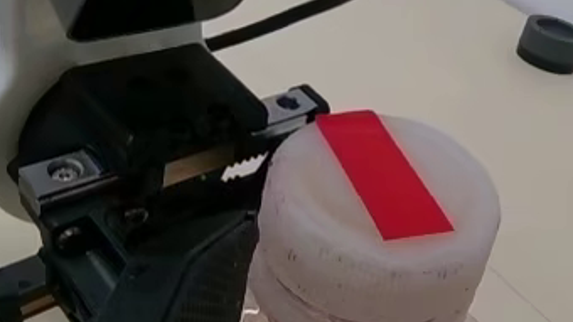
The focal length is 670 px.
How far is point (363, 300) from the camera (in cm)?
10.2
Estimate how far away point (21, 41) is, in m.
0.14
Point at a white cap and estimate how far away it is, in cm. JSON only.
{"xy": [383, 285], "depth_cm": 10.0}
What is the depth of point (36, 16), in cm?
13.7
